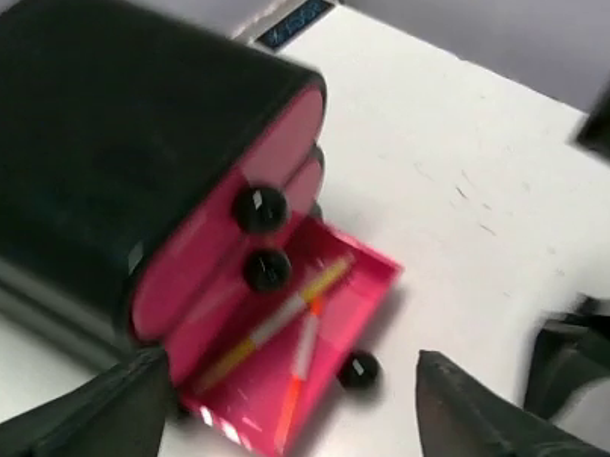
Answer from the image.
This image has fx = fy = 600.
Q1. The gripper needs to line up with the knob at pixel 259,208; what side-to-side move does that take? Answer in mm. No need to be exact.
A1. Just about 23 millimetres left.

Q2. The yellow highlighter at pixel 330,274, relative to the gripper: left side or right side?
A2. It's right for the yellow highlighter at pixel 330,274.

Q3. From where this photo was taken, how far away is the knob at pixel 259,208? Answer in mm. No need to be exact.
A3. Somewhere near 311 millimetres.

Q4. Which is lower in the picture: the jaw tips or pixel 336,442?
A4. In the picture, pixel 336,442 appears lower than the jaw tips.

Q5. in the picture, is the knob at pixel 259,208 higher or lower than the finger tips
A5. The knob at pixel 259,208 is higher in the picture.

